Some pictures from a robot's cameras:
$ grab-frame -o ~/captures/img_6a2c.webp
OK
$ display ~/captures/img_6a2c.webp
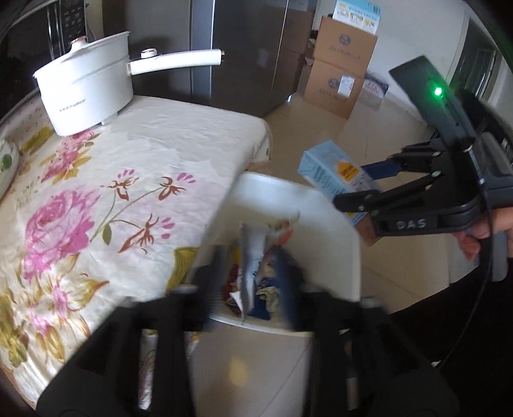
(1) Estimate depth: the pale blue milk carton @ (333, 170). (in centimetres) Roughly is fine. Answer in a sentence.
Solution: Looking through the camera, the pale blue milk carton @ (333, 170) is about 18cm away.
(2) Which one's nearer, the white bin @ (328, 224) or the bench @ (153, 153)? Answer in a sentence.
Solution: Of the white bin @ (328, 224) and the bench @ (153, 153), the shallower in depth is the bench.
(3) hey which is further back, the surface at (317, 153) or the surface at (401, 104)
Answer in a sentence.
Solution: Of the pair the surface at (317, 153) and the surface at (401, 104), the one farther out is the surface at (401, 104).
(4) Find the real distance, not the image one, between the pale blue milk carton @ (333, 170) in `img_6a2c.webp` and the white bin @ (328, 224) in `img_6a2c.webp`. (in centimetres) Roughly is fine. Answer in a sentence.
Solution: The real-world distance between the pale blue milk carton @ (333, 170) in `img_6a2c.webp` and the white bin @ (328, 224) in `img_6a2c.webp` is approximately 18cm.
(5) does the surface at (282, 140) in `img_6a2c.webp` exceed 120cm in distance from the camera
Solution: no
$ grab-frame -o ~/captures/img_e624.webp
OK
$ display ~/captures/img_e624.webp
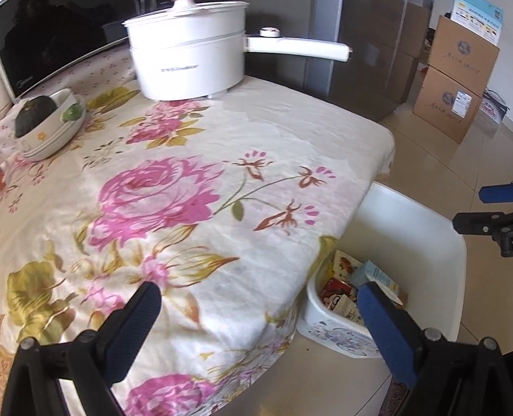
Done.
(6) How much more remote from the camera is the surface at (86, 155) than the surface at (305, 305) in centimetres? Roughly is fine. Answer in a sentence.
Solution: The depth of the surface at (86, 155) exceeds that of the surface at (305, 305) by 5cm.
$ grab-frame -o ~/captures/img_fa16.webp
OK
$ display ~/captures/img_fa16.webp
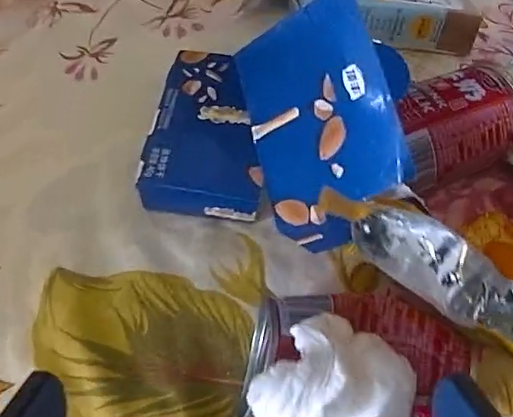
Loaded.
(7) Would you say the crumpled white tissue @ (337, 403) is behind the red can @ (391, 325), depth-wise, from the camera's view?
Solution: no
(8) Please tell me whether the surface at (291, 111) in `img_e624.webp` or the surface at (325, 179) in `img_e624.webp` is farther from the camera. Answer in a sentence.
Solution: Between the surface at (291, 111) in `img_e624.webp` and the surface at (325, 179) in `img_e624.webp`, the greater distance from the camera belongs to the surface at (291, 111) in `img_e624.webp`.
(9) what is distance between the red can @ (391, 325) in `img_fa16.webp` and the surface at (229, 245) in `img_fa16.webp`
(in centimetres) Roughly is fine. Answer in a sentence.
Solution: Measured point to point, the red can @ (391, 325) in `img_fa16.webp` and the surface at (229, 245) in `img_fa16.webp` are 9cm apart.
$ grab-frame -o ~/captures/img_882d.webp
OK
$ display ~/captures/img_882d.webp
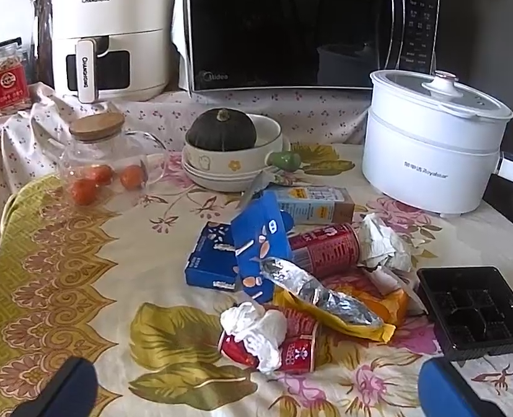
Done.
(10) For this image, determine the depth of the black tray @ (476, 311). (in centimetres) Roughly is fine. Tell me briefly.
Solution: Measured from the camera, the black tray @ (476, 311) is 34cm away.
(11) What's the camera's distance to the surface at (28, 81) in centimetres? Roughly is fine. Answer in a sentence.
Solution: The distance between the lens and the surface at (28, 81) is 72cm.
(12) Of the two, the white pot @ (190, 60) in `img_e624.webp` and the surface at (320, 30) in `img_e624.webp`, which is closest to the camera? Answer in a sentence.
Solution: Between the white pot @ (190, 60) in `img_e624.webp` and the surface at (320, 30) in `img_e624.webp`, the one more in the foreground is the white pot @ (190, 60) in `img_e624.webp`.
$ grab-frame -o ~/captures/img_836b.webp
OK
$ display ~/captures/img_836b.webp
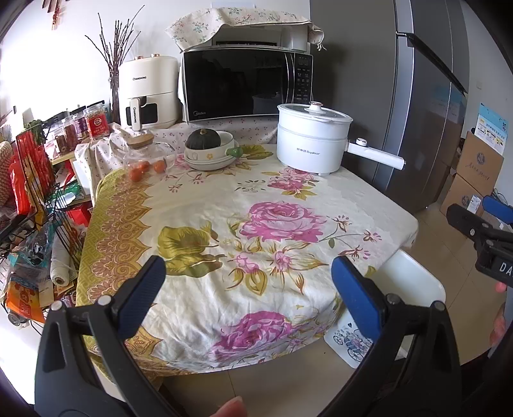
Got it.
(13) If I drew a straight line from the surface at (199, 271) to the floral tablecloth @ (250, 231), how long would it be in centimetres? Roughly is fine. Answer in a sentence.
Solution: A straight line from the surface at (199, 271) to the floral tablecloth @ (250, 231) would be 13cm long.
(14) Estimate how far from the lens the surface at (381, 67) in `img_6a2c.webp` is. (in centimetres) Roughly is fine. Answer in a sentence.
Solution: From where the picture was taken, the surface at (381, 67) in `img_6a2c.webp` is about 148cm away.
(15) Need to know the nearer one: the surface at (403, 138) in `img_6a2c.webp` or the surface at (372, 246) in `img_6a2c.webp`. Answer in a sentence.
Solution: Of the surface at (372, 246) in `img_6a2c.webp` and the surface at (403, 138) in `img_6a2c.webp`, the one nearer the lens is the surface at (372, 246) in `img_6a2c.webp`.
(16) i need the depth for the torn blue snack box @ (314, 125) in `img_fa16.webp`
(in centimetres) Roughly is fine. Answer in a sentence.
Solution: Looking through the camera, the torn blue snack box @ (314, 125) in `img_fa16.webp` is about 19cm away.
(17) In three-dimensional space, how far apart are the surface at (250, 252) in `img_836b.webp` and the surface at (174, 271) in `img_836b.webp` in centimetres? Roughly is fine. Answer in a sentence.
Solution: The real-world distance between the surface at (250, 252) in `img_836b.webp` and the surface at (174, 271) in `img_836b.webp` is approximately 13cm.
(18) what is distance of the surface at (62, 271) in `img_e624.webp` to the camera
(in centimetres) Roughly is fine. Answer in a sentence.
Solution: The surface at (62, 271) in `img_e624.webp` appears at a camera distance of 20cm.
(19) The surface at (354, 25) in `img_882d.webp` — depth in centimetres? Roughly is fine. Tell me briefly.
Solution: The surface at (354, 25) in `img_882d.webp` sits 59cm from the camera.
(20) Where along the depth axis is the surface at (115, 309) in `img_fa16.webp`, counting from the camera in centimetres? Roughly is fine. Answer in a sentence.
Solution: Relative to the camera, the surface at (115, 309) in `img_fa16.webp` sits at a depth of 20cm.
